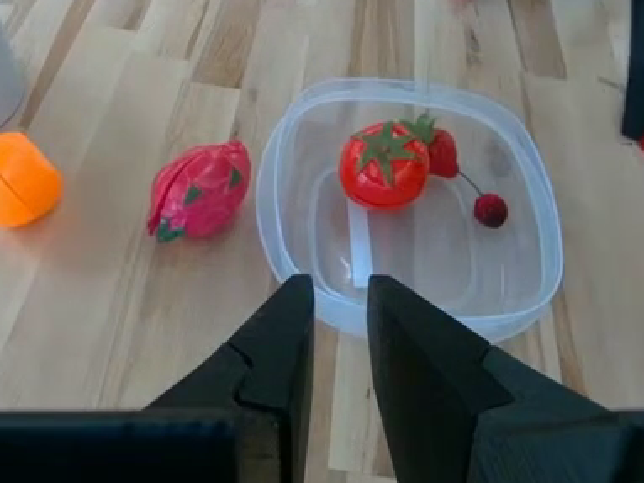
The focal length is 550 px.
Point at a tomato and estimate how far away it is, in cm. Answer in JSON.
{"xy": [384, 169], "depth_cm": 33.2}
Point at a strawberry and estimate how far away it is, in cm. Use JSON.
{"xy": [439, 142], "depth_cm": 35.6}
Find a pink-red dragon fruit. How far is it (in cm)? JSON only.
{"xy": [200, 184], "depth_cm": 30.2}
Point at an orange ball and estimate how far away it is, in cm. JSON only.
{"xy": [5, 172], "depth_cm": 28.9}
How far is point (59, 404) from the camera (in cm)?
27.6
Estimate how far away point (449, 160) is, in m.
0.36
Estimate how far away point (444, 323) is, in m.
0.08
